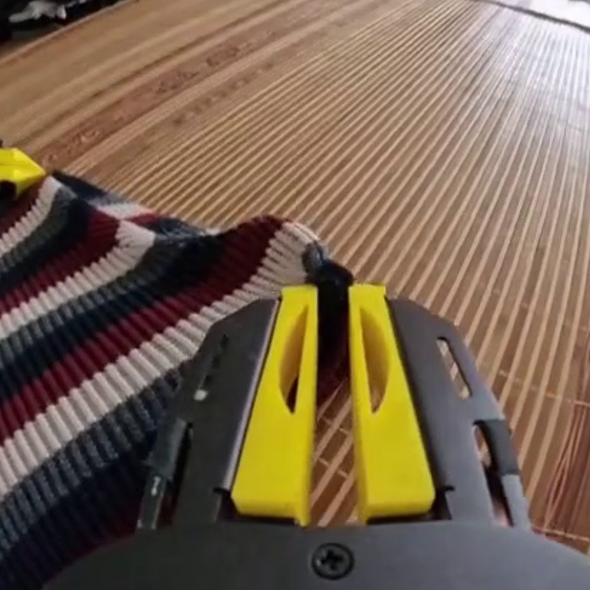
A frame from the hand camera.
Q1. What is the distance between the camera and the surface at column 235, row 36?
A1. 73.3 centimetres

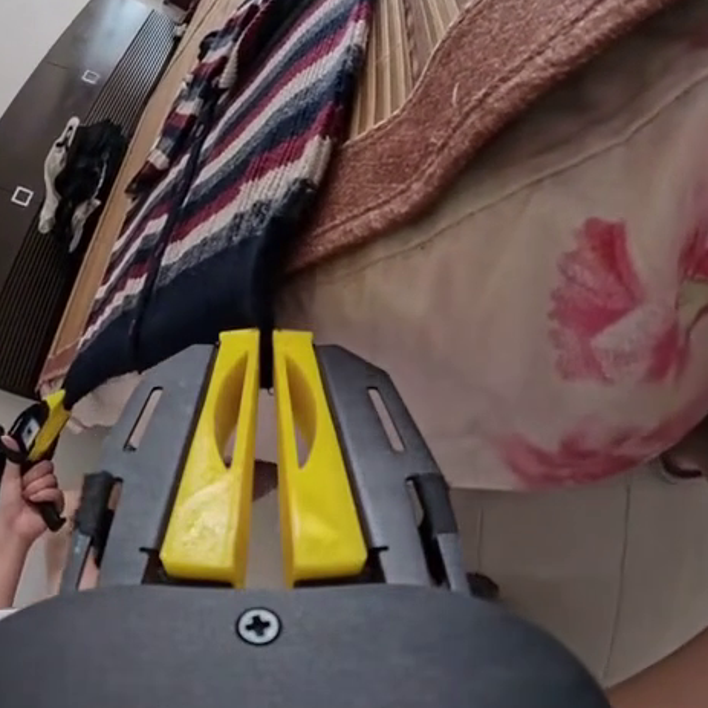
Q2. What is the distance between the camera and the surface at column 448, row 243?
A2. 25.9 centimetres

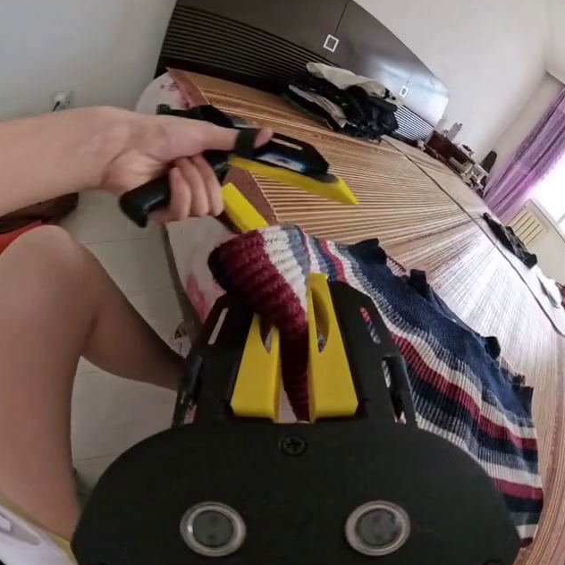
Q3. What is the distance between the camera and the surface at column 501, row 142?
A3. 326.7 centimetres

